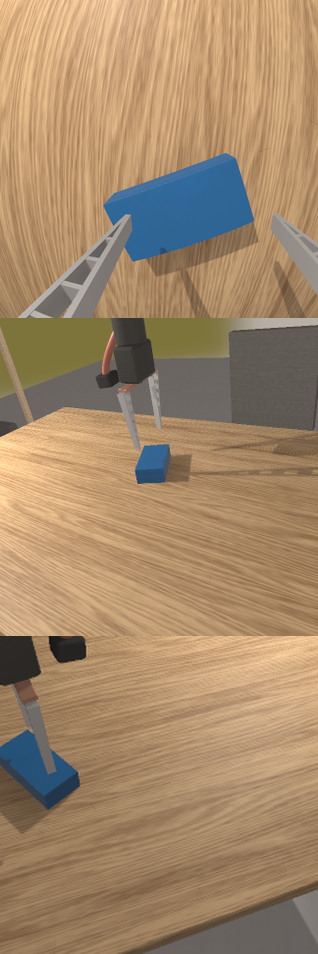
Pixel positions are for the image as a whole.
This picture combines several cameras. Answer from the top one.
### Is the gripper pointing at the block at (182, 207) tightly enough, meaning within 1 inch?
yes

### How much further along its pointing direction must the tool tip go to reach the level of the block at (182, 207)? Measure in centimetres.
Still 3 centimetres.

